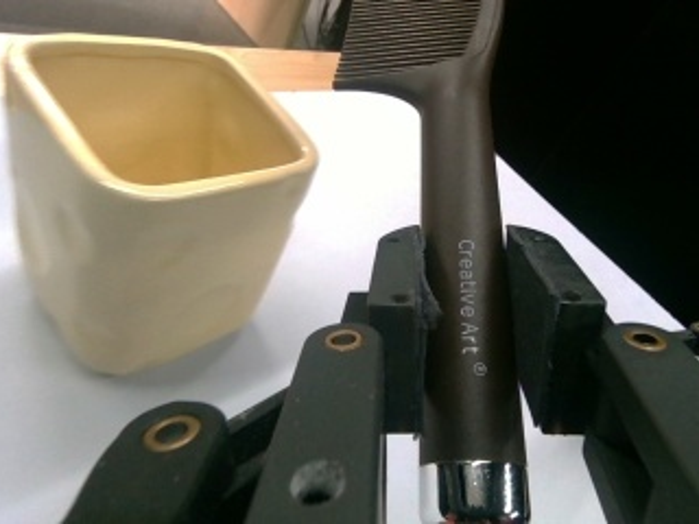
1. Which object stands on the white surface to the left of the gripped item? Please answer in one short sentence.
A cream-coloured ceramic container stands on the white surface to the left of the gripped item.
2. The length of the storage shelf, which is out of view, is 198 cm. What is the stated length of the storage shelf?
198 cm
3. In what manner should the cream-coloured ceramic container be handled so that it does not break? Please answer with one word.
Gently
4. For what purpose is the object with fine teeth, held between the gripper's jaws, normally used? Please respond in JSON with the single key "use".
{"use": "combing hair"}
5. Determine whether the cup near x=149, y=197 is narrower than 0.059 m. Return a boolean.
False
